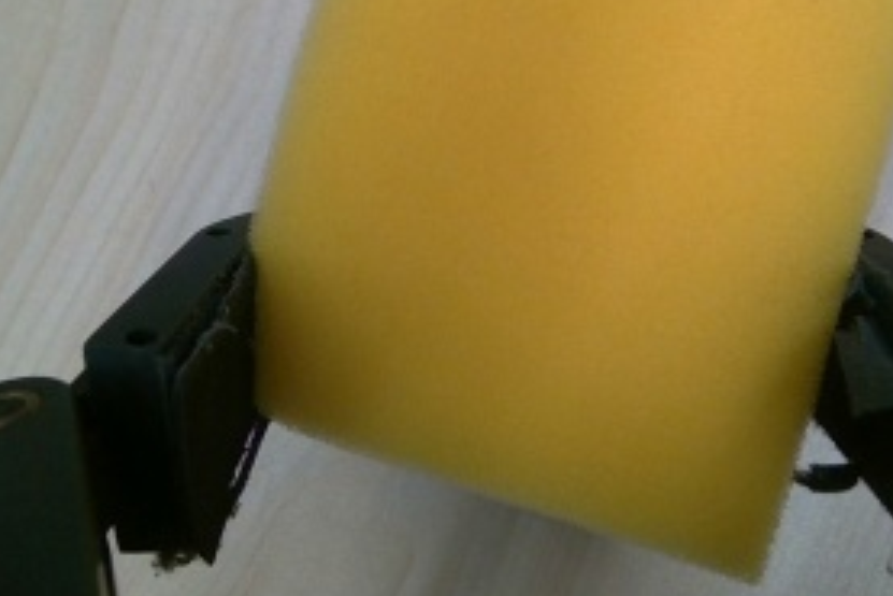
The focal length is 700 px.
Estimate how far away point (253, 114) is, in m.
0.155
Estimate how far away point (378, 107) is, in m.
0.074
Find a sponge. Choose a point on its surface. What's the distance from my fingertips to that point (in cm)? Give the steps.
Where the fingertips would meet: pixel (530, 265), depth ≈ 11.4 cm
Sponge: pixel (620, 17), depth ≈ 6.9 cm
Forward = object depth − fingertip depth = 6.9 − 11.4 = -4.5 cm
Right of the fingertips ≈ 0.5 cm
Down from the fingertips ≈ -2.8 cm
Total distance = √(forward² + right² + down²) = √((-4.5)² + 0.5² + (-2.8)²) = 5.3 cm
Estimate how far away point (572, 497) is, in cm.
7.0
